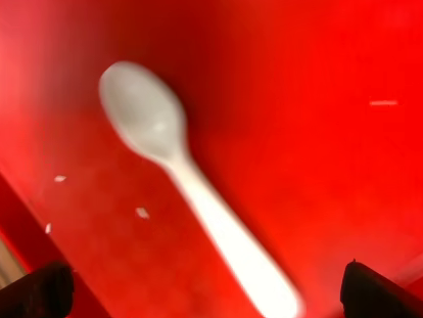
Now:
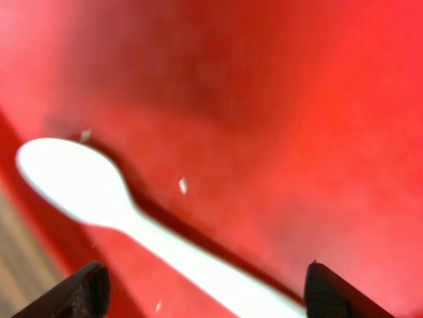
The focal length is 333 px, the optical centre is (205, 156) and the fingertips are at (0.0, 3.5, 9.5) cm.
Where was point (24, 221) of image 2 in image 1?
[12, 257]
